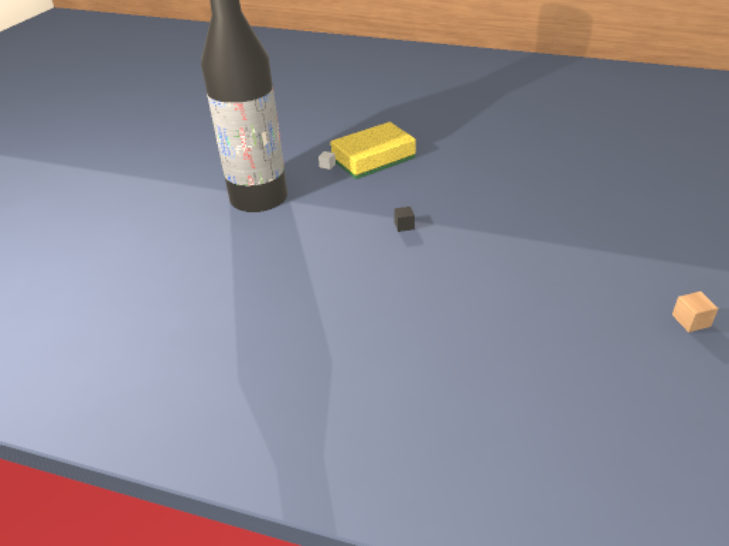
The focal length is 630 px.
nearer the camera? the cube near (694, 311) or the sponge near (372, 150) The cube is closer.
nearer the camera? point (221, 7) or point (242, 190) Point (221, 7) is closer.
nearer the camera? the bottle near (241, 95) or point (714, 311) Point (714, 311) is closer.
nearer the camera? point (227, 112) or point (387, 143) Point (227, 112) is closer.
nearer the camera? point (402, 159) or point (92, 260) Point (92, 260) is closer.
